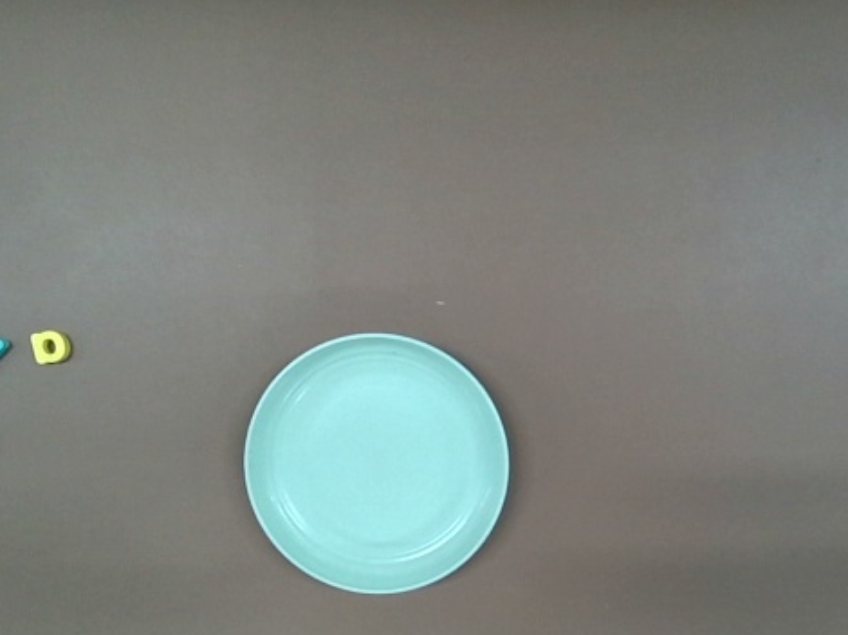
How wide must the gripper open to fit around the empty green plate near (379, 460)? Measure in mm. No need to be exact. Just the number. 200
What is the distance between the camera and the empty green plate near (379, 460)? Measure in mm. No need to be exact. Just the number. 542
